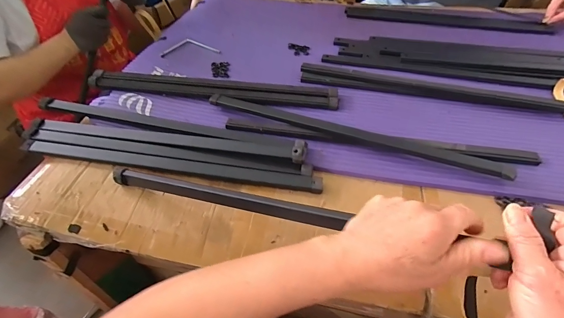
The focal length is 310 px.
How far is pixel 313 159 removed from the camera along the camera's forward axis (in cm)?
44.2

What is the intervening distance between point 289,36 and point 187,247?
54.8 cm

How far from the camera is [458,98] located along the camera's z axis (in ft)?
1.811

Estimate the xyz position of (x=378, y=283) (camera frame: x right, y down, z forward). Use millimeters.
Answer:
(69, 89, 223)

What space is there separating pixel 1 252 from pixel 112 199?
104.3 cm

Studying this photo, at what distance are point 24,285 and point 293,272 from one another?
1243mm

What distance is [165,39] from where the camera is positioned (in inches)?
27.32

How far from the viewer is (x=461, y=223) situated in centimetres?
23.2

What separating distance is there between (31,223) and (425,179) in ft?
1.717

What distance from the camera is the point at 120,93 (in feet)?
1.806

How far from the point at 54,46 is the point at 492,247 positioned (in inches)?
36.31

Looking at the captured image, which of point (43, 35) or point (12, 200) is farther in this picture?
point (43, 35)

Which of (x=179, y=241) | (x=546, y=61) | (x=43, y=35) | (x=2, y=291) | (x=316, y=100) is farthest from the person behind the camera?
(x=2, y=291)

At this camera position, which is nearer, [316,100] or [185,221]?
[185,221]

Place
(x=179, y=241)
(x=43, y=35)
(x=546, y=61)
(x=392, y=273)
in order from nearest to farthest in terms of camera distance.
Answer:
(x=392, y=273) < (x=179, y=241) < (x=546, y=61) < (x=43, y=35)

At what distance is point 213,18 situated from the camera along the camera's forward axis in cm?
79.6

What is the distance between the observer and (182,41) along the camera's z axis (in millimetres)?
695

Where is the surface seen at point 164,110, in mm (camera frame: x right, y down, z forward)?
(-204, -84, 529)

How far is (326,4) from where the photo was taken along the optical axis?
87.4 cm

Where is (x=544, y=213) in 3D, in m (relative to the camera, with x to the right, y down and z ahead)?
(0.210, 0.044, 0.251)

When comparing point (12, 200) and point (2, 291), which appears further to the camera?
point (2, 291)

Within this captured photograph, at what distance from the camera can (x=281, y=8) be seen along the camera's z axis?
0.848 metres

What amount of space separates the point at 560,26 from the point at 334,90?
2.001ft
